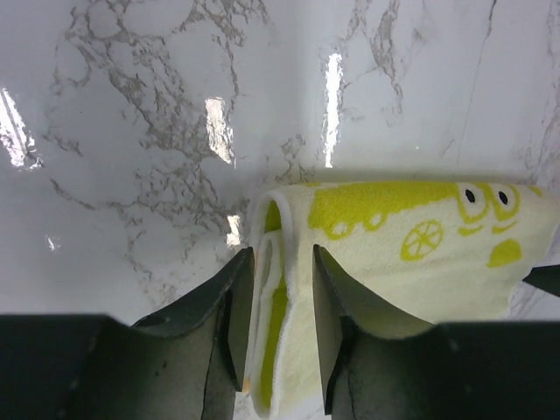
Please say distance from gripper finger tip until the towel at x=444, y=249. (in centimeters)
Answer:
Right now, the towel is 12.0 cm from the gripper tips.
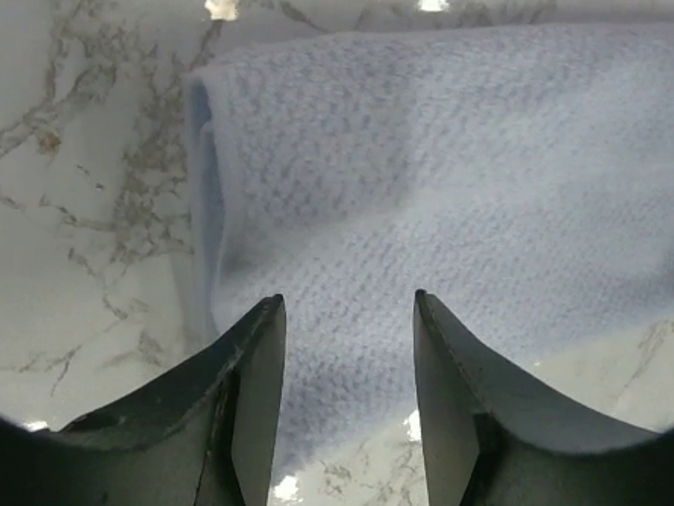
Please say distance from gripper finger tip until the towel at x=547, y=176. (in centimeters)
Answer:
Right now, the towel is 8.7 cm from the gripper tips.
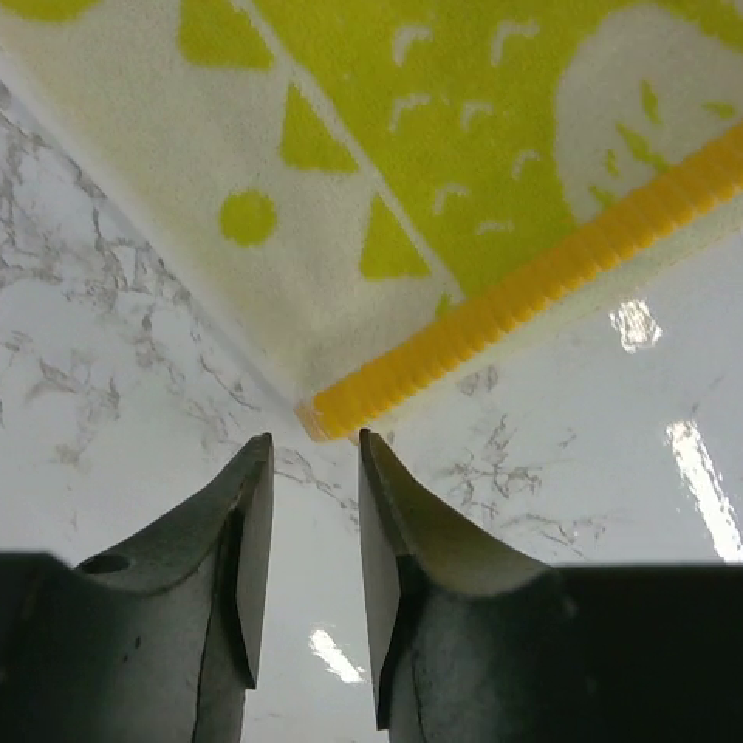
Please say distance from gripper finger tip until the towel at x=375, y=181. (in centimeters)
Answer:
Right now, the towel is 6.9 cm from the gripper tips.
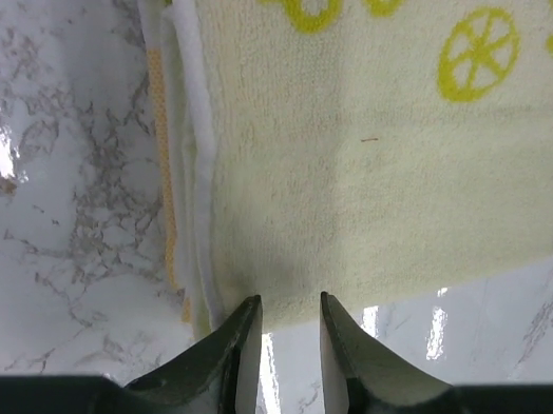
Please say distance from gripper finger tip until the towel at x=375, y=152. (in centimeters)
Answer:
Right now, the towel at x=375, y=152 is 6.4 cm from the gripper tips.
